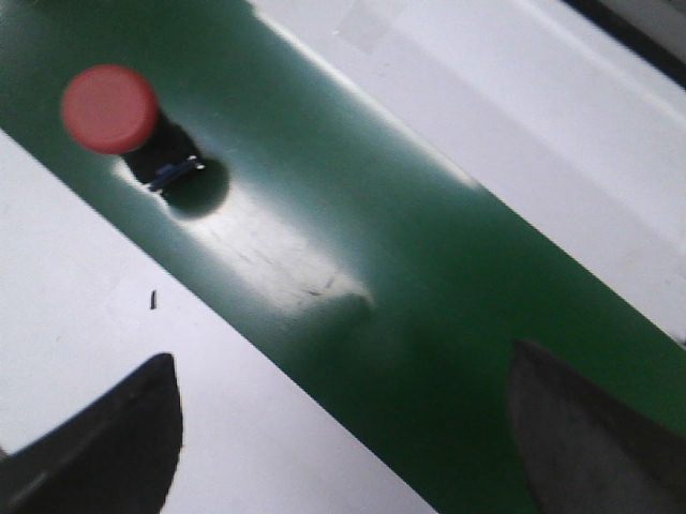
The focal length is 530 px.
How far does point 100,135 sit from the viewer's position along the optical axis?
185 millimetres

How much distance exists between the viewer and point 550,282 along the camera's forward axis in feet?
0.921

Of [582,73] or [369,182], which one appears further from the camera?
[582,73]

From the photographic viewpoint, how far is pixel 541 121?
1.206 feet

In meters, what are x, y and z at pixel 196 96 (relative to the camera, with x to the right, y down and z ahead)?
(-0.080, -0.083, 0.296)

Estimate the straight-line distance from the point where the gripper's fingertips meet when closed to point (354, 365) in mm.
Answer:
162

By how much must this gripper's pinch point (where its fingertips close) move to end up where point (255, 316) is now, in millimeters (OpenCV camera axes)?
(-47, 6, 162)

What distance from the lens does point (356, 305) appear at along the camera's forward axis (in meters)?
0.279

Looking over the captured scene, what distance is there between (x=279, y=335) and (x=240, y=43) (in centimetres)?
16.5

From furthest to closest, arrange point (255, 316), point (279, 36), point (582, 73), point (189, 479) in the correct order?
point (582, 73) > point (189, 479) > point (279, 36) > point (255, 316)

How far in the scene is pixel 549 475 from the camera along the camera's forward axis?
0.097 meters

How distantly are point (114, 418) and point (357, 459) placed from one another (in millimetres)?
281

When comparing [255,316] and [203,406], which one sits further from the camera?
[203,406]

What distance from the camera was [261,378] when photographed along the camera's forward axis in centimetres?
34.5

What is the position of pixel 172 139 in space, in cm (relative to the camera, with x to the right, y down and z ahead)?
(-7.0, -4.4, 22.3)

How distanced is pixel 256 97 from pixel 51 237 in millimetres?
178

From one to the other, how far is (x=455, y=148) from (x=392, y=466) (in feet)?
0.686

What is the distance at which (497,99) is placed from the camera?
0.370 meters

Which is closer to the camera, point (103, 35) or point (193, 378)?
point (103, 35)

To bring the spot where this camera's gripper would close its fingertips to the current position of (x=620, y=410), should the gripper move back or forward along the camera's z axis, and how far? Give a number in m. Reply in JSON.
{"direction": "back", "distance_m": 0.033}

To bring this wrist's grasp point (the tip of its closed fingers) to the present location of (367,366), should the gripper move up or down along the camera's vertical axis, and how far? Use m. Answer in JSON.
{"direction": "down", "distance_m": 0.032}

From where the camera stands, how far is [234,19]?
0.302 meters

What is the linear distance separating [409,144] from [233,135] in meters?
0.098

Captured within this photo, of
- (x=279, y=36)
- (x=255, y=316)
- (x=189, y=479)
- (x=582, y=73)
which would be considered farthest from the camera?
(x=582, y=73)

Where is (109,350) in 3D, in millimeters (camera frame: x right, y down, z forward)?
(-151, 70, 349)

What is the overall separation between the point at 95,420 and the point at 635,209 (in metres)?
0.367

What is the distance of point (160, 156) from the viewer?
224mm
